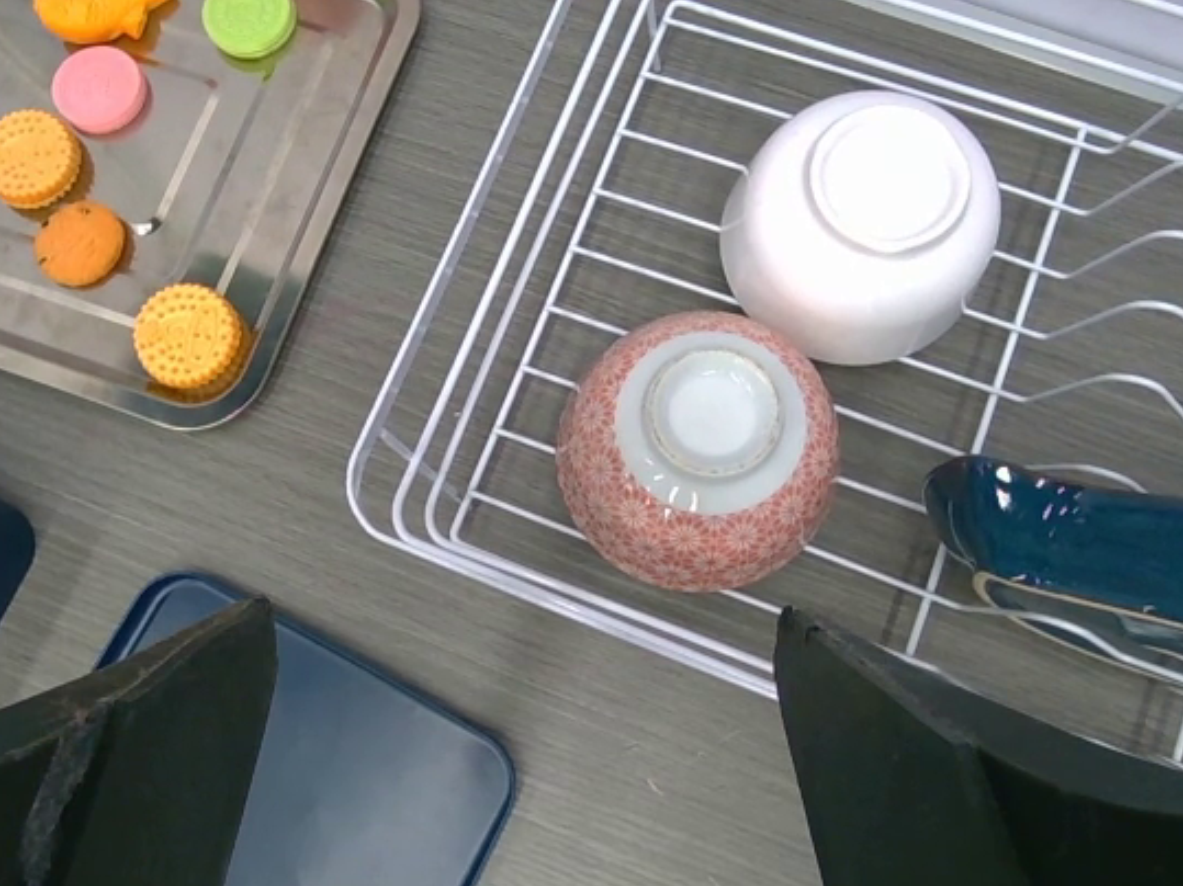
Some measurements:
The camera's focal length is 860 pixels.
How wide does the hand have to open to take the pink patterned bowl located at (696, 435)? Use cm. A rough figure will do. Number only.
11

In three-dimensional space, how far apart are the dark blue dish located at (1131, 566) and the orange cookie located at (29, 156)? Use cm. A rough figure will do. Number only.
48

